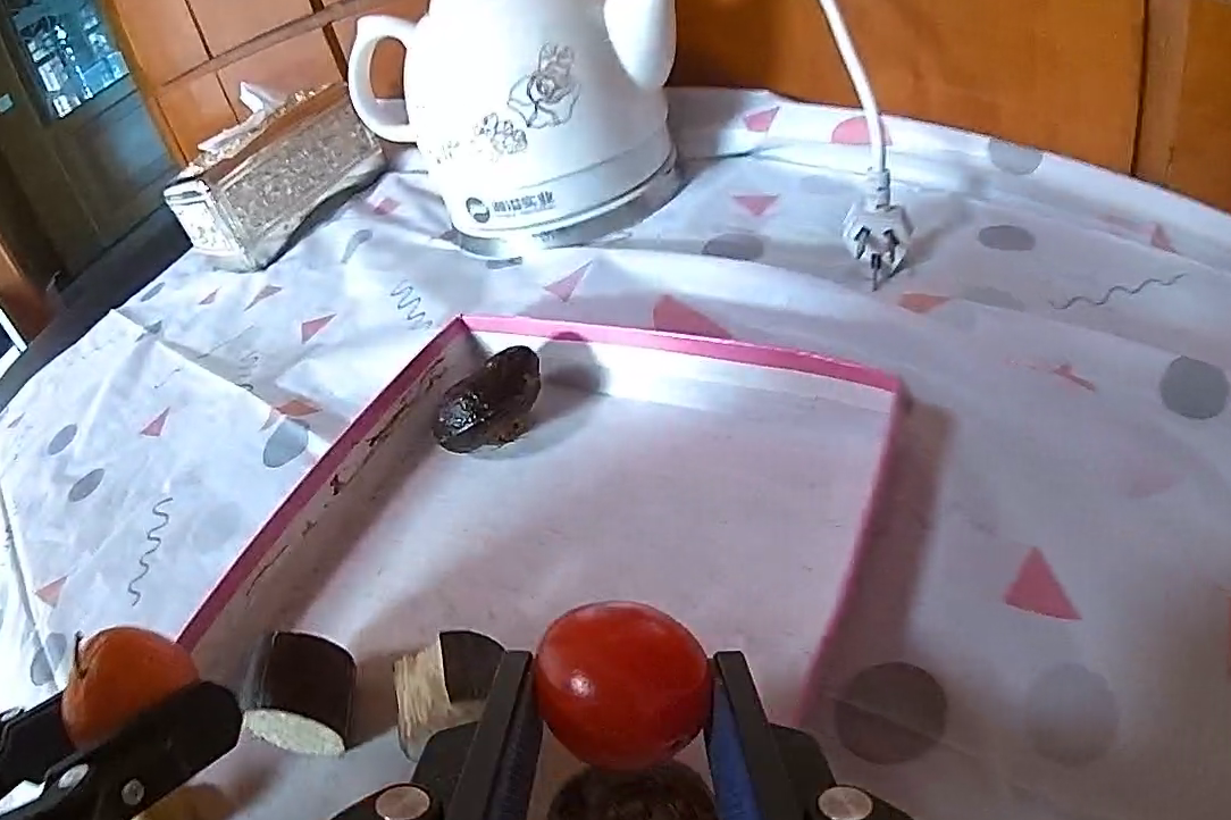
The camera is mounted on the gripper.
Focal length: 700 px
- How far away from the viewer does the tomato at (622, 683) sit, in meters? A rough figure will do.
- 0.11 m
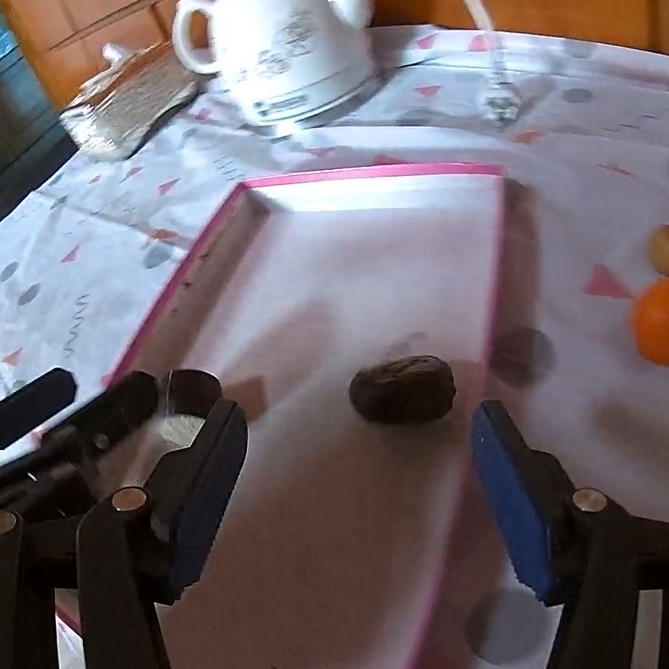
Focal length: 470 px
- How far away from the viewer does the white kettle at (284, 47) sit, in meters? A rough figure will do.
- 0.36 m
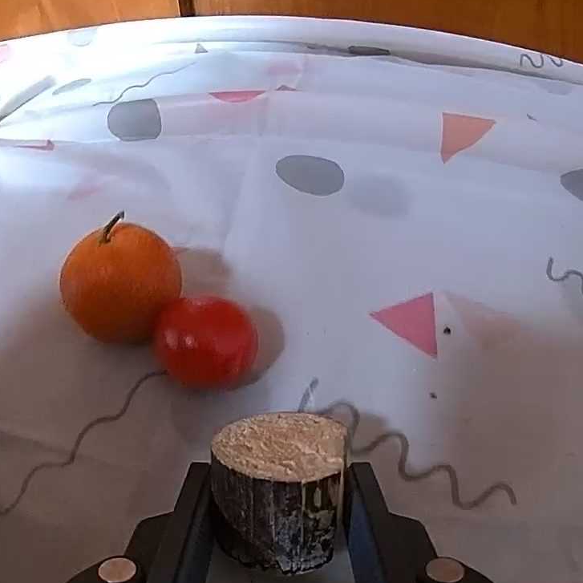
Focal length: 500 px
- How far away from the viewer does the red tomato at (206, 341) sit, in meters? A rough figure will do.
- 0.14 m
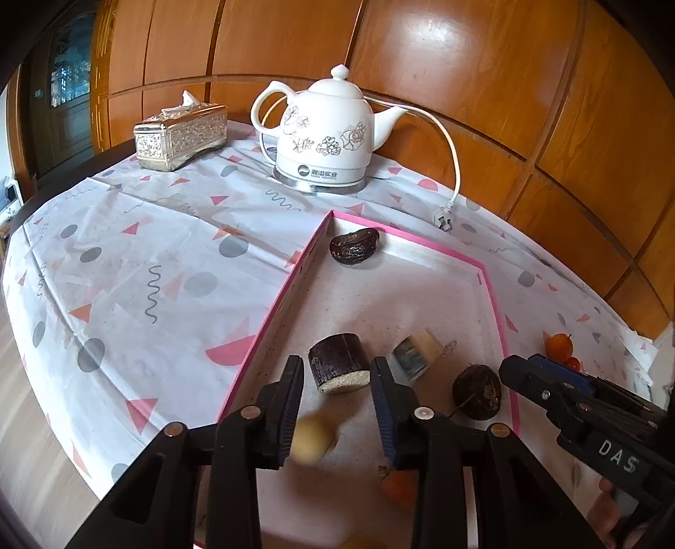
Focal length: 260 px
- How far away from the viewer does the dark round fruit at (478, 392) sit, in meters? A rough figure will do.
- 0.16 m
